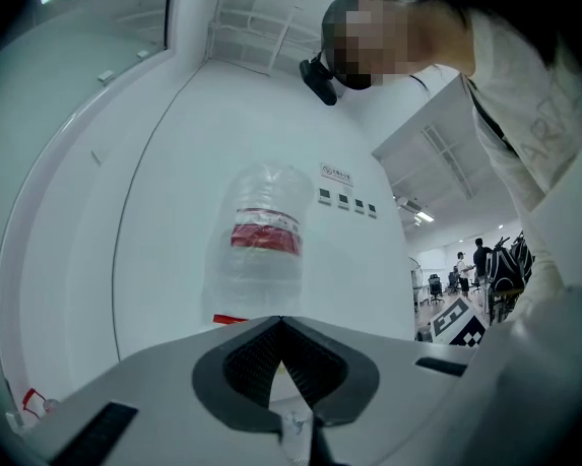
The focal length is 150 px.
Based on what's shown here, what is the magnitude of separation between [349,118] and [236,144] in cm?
169.0

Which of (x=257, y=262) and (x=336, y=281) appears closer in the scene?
(x=257, y=262)

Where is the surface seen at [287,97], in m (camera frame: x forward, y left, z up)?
(1.231, 0.020, 1.332)

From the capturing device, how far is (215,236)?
0.40 m

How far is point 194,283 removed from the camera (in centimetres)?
46.4

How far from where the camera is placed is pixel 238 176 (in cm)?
45.1

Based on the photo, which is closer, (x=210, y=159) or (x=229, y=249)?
(x=229, y=249)

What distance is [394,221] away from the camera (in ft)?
3.80

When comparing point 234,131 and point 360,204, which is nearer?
point 234,131

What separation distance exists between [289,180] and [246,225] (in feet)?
0.66

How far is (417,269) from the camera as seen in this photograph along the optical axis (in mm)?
5435

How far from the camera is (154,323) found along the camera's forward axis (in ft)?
1.17

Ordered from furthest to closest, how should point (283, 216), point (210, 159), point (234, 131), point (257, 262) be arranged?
point (234, 131) > point (210, 159) > point (283, 216) > point (257, 262)

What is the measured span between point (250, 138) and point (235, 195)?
618mm

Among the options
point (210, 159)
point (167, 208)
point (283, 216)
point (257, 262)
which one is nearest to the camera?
point (257, 262)

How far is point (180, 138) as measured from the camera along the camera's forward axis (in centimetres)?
62.9

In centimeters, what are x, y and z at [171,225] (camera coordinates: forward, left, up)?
(49.3, 45.8, 3.1)

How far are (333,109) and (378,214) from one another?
1.47 m

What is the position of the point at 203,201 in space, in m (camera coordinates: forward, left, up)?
(0.582, 0.365, 0.135)

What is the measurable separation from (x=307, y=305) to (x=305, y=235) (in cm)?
32.4

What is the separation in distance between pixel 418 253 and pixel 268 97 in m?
7.94

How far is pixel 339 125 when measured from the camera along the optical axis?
55.27 inches

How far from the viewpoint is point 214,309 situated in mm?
345
